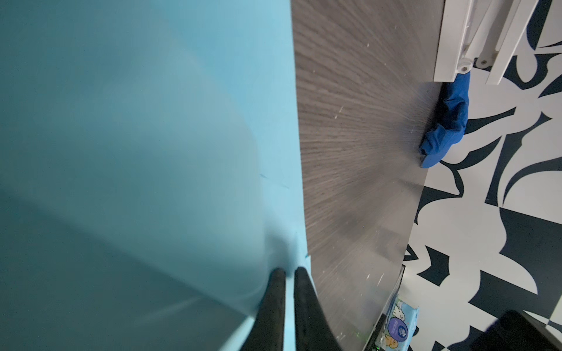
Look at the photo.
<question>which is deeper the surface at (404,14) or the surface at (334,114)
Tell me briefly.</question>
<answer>I'd go with the surface at (404,14).</answer>
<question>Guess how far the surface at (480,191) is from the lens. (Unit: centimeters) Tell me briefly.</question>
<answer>Roughly 50.6 centimetres from the viewpoint.</answer>
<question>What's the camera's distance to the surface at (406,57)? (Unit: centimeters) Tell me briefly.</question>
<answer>Somewhere near 16.7 centimetres.</answer>
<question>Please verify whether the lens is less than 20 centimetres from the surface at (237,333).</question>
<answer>yes</answer>
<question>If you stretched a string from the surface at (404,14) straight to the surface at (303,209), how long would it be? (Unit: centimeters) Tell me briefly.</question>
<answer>Straight line: 15.2 centimetres.</answer>
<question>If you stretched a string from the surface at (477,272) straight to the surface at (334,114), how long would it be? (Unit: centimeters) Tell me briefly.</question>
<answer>70.2 centimetres or so.</answer>
